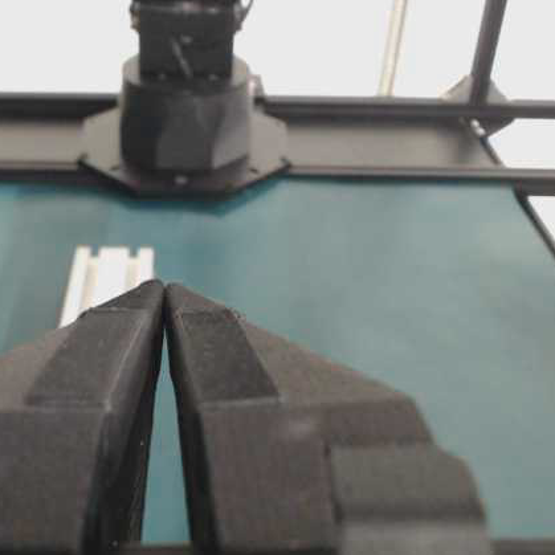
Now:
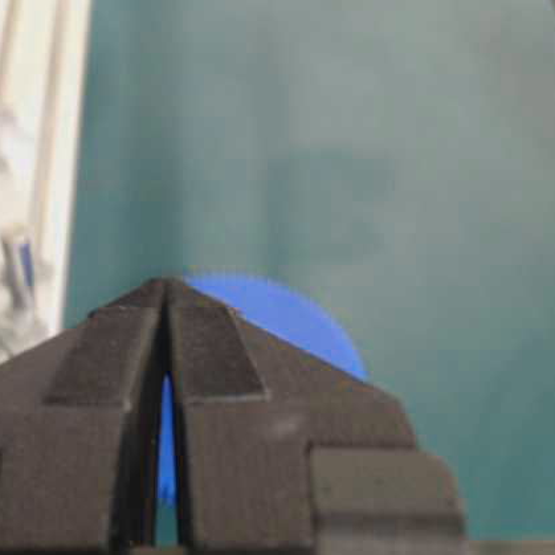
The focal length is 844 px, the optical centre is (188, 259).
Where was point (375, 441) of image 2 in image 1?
on the gripper
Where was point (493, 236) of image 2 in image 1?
[531, 473]
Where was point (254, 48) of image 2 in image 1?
[297, 316]
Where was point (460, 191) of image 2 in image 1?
[495, 433]
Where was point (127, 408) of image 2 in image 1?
on the gripper
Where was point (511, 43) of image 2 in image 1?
[528, 302]
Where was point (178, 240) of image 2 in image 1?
hidden
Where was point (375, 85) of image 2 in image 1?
[407, 343]
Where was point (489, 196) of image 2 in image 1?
[523, 437]
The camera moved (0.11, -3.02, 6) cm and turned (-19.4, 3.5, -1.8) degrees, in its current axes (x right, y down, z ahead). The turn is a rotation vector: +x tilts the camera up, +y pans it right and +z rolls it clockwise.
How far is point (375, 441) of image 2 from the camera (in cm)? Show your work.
Match in image 1: it moves with the camera, so can't triangulate
Depth ≈ 8.9 cm
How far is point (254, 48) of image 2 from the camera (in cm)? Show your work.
Match in image 1: (297, 316)
Lens distortion: small
Without the rotation = (297, 316) rotated by (19.4, -3.5, 1.8) degrees = (250, 28)
Disparity in y = 28 - 48 = -20 px
Pixels from centre = 28 - 259 = -231 px
Depth = (focal length * move down - pixels from centre * move ahead) / disparity = (844 * (-3.02) - (-231) * 6) / (-20) = (-2548.88 - (-1386)) / (-20) = -1162.88 / (-20) = 58.1 cm
